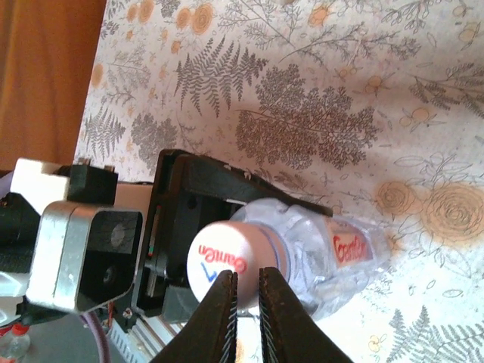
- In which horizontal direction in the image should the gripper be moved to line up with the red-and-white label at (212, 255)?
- Left.
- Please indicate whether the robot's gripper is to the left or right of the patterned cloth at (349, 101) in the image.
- Left.
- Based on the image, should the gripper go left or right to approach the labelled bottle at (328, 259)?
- Right.
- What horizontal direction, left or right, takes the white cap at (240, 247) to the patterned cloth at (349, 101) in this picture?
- Right.
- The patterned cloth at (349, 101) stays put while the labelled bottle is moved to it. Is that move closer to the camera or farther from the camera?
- Farther.
